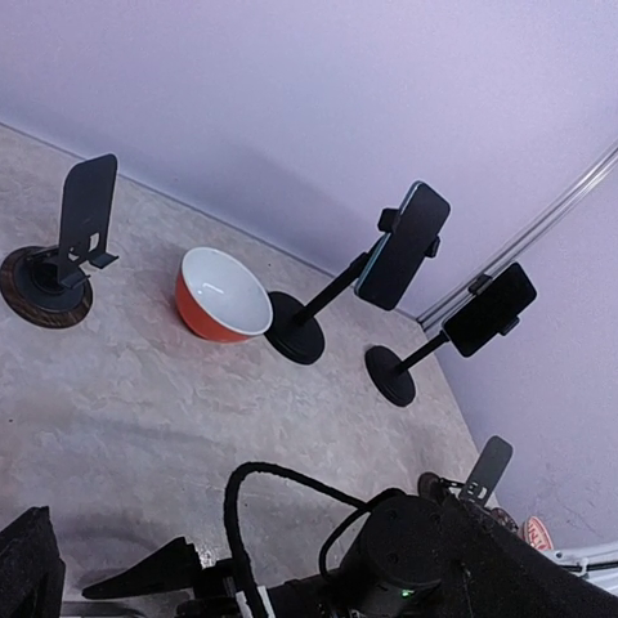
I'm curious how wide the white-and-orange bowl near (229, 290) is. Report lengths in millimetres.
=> roughly 110 mm
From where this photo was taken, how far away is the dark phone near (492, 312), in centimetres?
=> roughly 56.7 cm
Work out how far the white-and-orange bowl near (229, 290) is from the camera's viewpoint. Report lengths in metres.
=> roughly 0.524 m
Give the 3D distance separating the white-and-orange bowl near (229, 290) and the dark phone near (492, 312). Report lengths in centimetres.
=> roughly 36.4 cm
